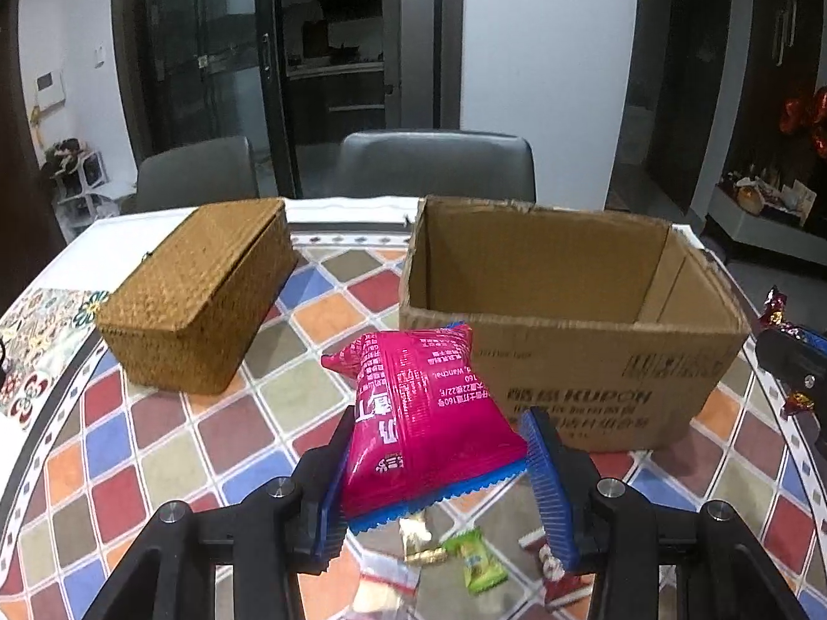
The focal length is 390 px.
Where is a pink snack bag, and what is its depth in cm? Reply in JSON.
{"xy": [422, 411], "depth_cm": 9.3}
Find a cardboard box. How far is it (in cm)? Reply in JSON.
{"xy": [566, 330], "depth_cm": 19.7}
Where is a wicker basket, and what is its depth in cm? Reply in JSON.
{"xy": [199, 299], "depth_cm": 30.1}
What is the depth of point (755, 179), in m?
1.641
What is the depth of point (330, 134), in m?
3.061
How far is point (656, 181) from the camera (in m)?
2.858
